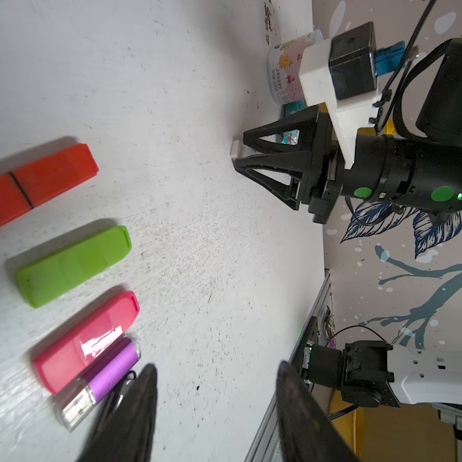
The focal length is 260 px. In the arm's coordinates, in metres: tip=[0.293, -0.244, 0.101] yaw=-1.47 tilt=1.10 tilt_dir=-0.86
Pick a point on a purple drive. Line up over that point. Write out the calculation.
Purple drive: at (114, 370)
Going straight down, the gripper lands at: (91, 334)
Gap right in the picture ≈ 0.016 m
Gap up in the picture ≈ -0.024 m
Picture right, in the arm's axes = (cos(yaw), sin(yaw)) = (cos(-1.47), sin(-1.47)) = (0.101, -0.995)
Picture up, in the arm's axes = (-sin(yaw), cos(yaw)) = (0.995, 0.101)
Move = gap right * picture right + gap up * picture up = 0.016 * (0.101, -0.995) + (-0.024) * (0.995, 0.101) = (-0.022, -0.018) m
Target = tip + move = (0.293, -0.244) + (-0.022, -0.018) = (0.271, -0.262) m
Length of the move = sqrt((-0.022)^2 + (-0.018)^2) = 0.028 m
Lined up to begin with (within 0.02 m)? 0.028 >= 0.02, so no
